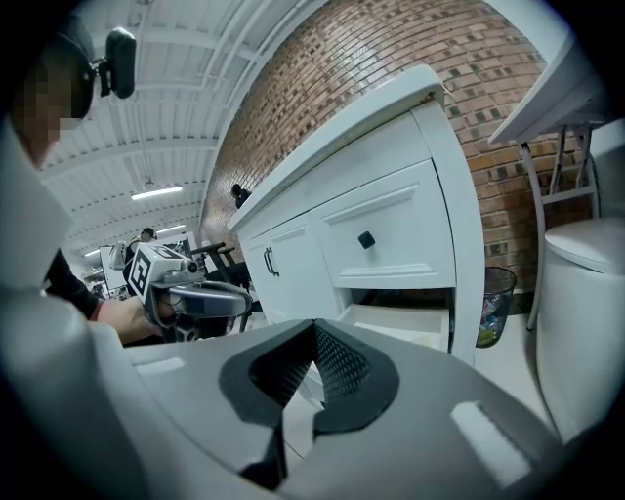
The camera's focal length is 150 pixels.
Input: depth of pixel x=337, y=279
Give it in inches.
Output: about 15.0 in
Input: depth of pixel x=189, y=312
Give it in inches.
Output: about 5.6 in
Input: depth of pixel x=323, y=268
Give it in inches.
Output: about 16.1 in
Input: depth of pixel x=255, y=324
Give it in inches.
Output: about 44.9 in
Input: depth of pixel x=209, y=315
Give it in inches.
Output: about 5.8 in
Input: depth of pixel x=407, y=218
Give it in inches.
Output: about 9.2 in
